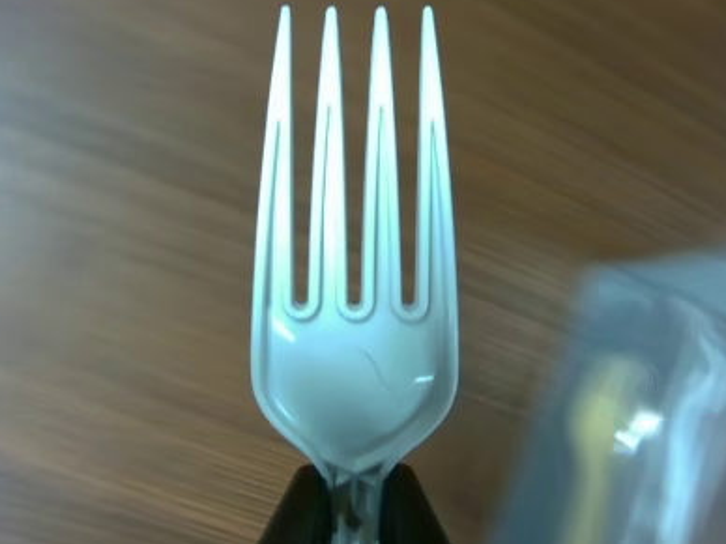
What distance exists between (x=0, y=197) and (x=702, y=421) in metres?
0.36

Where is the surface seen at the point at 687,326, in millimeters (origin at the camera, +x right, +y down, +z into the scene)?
(174, 29, 324)

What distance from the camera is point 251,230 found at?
0.881 feet

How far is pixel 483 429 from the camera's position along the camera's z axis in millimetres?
296

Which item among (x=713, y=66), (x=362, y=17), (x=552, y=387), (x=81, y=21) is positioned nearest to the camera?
(x=81, y=21)

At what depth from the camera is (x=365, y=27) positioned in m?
0.28

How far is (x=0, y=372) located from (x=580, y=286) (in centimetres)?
26.8

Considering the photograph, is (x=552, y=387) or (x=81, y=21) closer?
(x=81, y=21)

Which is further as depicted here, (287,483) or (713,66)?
(713,66)

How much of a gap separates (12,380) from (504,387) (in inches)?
8.63

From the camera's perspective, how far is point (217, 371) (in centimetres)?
26.5

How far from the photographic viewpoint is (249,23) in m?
0.27

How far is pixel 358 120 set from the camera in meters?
0.28

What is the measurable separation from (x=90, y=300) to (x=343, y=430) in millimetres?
197

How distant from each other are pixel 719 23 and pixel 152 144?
30.4 centimetres

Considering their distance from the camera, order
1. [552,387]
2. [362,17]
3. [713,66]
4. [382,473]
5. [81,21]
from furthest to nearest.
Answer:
[713,66] > [552,387] > [362,17] > [81,21] > [382,473]

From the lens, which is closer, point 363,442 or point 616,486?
point 363,442

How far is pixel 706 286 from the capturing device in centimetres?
32.7

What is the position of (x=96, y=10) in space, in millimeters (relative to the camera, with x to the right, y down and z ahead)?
(-111, -109, 253)

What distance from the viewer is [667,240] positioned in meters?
0.32

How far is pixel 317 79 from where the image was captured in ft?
0.90

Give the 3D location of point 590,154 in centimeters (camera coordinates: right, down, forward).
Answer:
(11.6, -6.0, 31.1)

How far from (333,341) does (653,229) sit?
0.919ft
